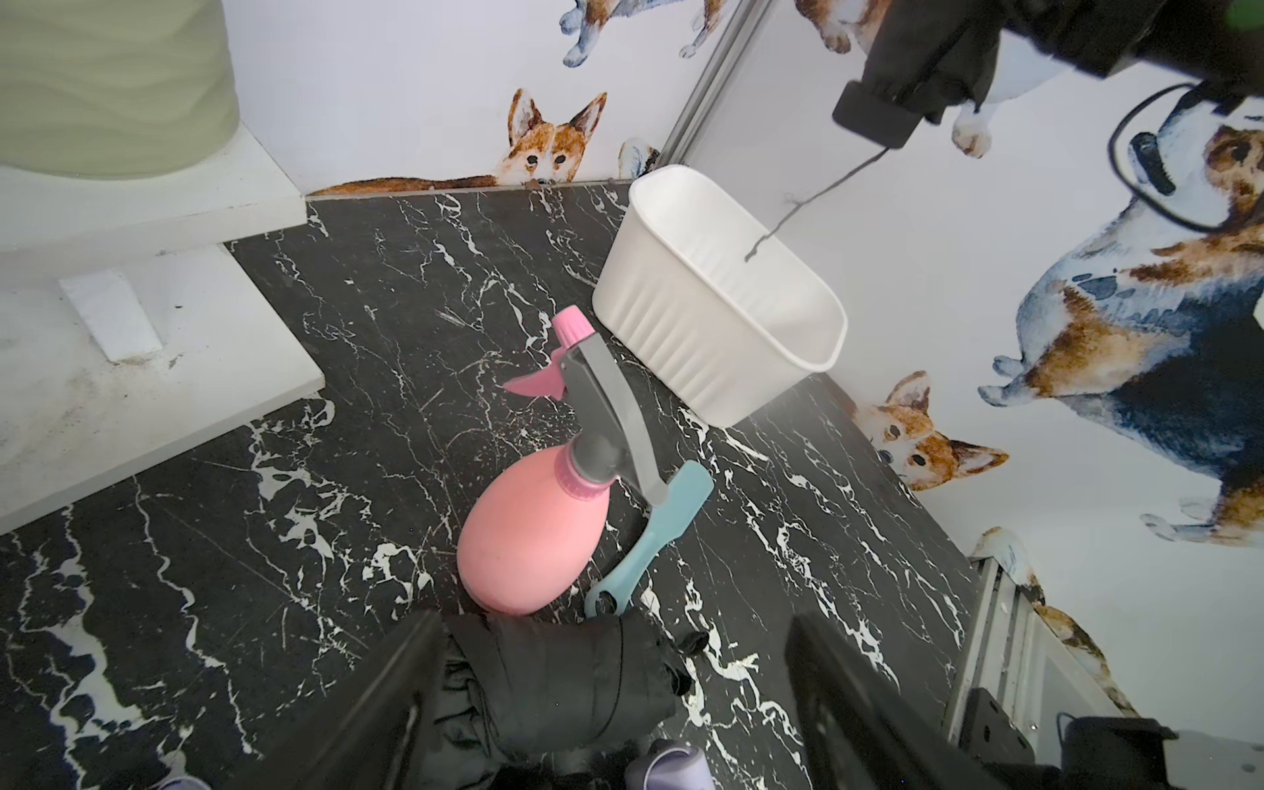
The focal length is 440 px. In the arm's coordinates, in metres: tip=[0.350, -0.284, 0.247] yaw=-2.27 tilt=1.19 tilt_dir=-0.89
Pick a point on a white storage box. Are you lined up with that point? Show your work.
White storage box: pixel (731, 324)
Where the gripper would land, going straight down: (465, 711)
Gap right in the picture ~ 0.160 m
Gap up in the picture ~ 0.261 m
Picture right, in the arm's axes = (cos(yaw), sin(yaw)) = (cos(-2.27), sin(-2.27)) = (-0.644, -0.765)
Picture up, in the arm's axes = (-sin(yaw), cos(yaw)) = (0.765, -0.644)
Move = gap right * picture right + gap up * picture up = 0.160 * (-0.644, -0.765) + 0.261 * (0.765, -0.644) = (0.097, -0.290) m
Goal = tip + move = (0.350, -0.284) + (0.097, -0.290) = (0.447, -0.574) m
Distance to move = sqrt(0.097**2 + (-0.290)**2) = 0.306 m
Lined up (within 0.02 m)? 0.306 >= 0.02, so no
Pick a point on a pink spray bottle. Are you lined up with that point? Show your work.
Pink spray bottle: pixel (533, 528)
Where the gripper would land, going straight down: (465, 711)
Gap right in the picture ~ 0.011 m
Gap up in the picture ~ 0.072 m
Picture right, in the arm's axes = (cos(yaw), sin(yaw)) = (cos(-2.27), sin(-2.27)) = (-0.644, -0.765)
Picture up, in the arm's axes = (-sin(yaw), cos(yaw)) = (0.765, -0.644)
Move = gap right * picture right + gap up * picture up = 0.011 * (-0.644, -0.765) + 0.072 * (0.765, -0.644) = (0.048, -0.055) m
Goal = tip + move = (0.350, -0.284) + (0.048, -0.055) = (0.398, -0.339) m
Distance to move = sqrt(0.048**2 + (-0.055)**2) = 0.073 m
Lined up (within 0.02 m)? 0.073 >= 0.02, so no
